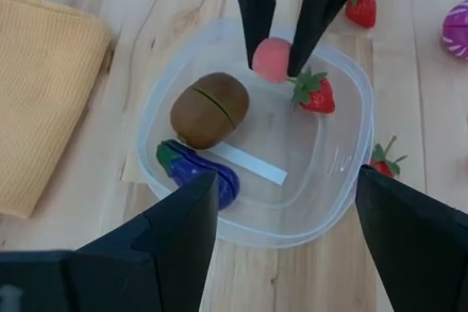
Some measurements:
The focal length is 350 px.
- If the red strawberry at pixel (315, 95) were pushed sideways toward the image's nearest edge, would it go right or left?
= right
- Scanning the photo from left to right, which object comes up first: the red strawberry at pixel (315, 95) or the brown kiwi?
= the brown kiwi
